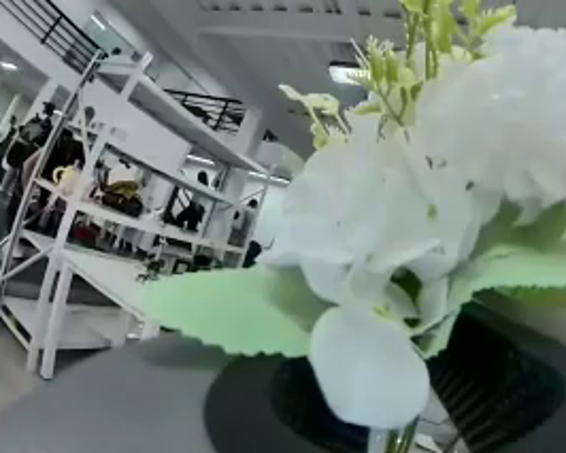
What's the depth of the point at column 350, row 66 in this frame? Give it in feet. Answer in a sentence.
The point at column 350, row 66 appears at a camera distance of 7.3 feet.

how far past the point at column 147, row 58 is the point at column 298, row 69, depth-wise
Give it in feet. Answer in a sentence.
The depth of the point at column 298, row 69 exceeds that of the point at column 147, row 58 by 4.1 feet.

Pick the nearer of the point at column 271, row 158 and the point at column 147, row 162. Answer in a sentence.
In the depth comparison of the point at column 271, row 158 and the point at column 147, row 162, the closer one is the point at column 147, row 162.

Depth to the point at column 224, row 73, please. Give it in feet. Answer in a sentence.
The distance from the camera to the point at column 224, row 73 is 10.9 feet.

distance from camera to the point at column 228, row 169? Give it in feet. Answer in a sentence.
From the look of it, the point at column 228, row 169 is 12.9 feet from the camera.

